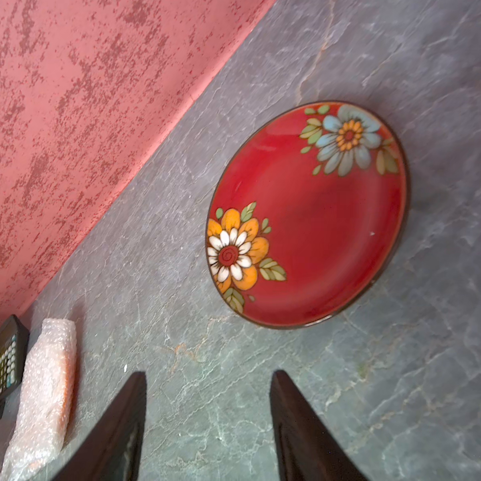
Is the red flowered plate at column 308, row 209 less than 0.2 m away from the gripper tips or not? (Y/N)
Y
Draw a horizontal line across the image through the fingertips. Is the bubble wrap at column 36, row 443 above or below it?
below
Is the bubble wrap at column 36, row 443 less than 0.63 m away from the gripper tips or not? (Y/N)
Y
